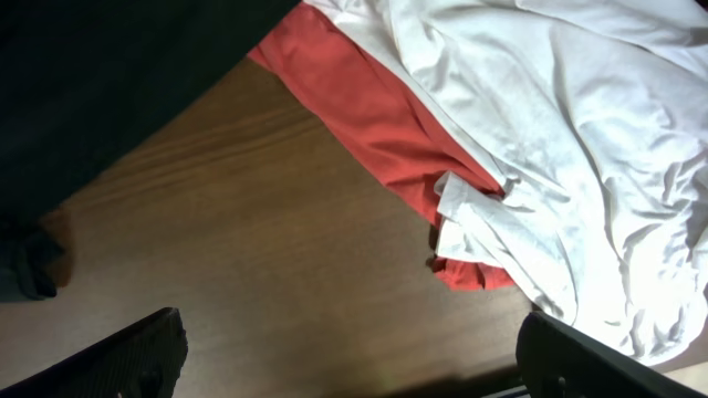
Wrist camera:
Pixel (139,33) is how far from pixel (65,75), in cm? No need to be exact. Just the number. 8
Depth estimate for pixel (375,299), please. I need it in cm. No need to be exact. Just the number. 37
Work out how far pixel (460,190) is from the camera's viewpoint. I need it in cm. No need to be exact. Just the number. 33
